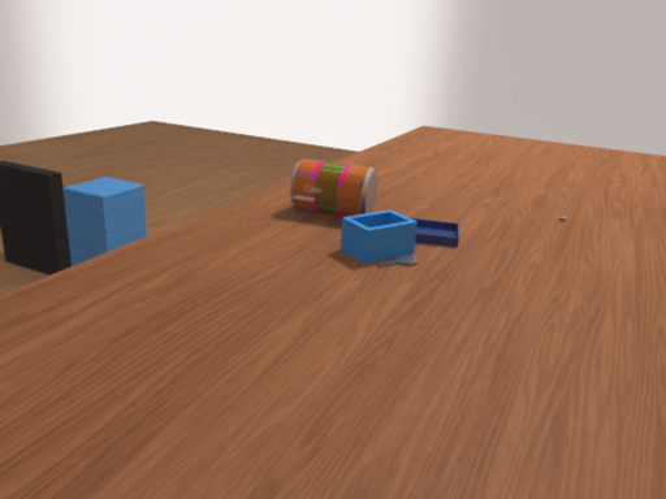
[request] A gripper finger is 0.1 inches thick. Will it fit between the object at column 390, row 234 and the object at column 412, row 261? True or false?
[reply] true
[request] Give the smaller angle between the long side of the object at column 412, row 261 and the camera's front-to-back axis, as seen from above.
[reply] 62 degrees
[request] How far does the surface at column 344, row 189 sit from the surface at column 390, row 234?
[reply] 5.5 inches
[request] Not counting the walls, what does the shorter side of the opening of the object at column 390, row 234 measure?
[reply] 1.5 inches
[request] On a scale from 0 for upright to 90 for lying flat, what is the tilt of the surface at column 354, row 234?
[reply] 0 degrees
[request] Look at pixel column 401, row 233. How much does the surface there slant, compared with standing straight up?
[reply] 0 degrees
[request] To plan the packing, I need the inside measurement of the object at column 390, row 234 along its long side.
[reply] 2.4 inches
